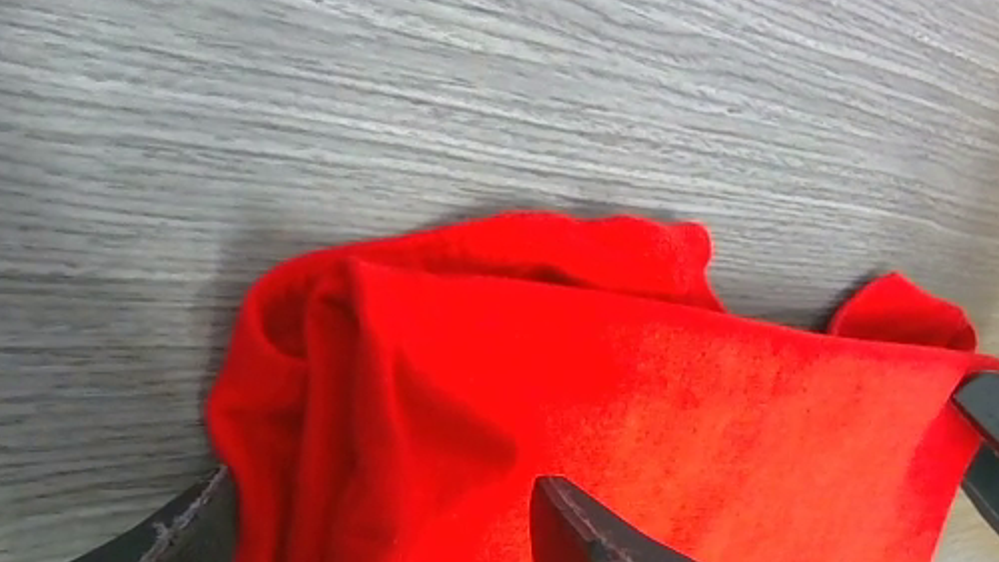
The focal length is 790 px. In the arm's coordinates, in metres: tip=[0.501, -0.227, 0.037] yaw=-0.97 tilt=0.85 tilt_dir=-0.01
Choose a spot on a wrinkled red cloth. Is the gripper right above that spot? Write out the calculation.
Wrinkled red cloth: at (424, 427)
Where the gripper would land: (387, 486)
Error right in the picture ≈ 0.003 m
Error up in the picture ≈ 0.012 m
Picture right, in the arm's axes = (cos(yaw), sin(yaw)) = (cos(-0.97), sin(-0.97)) = (0.565, -0.825)
Picture up, in the arm's axes = (-sin(yaw), cos(yaw)) = (0.825, 0.565)
Move = error right × picture right + error up × picture up = 0.003 × (0.565, -0.825) + 0.012 × (0.825, 0.565) = (0.012, 0.004) m
Target = tip + move = (0.501, -0.227) + (0.012, 0.004) = (0.513, -0.223) m
Length of the move = √(0.012² + 0.004²) = 0.013 m
Lined up (within 0.02 m)? 0.013 < 0.02, so yes
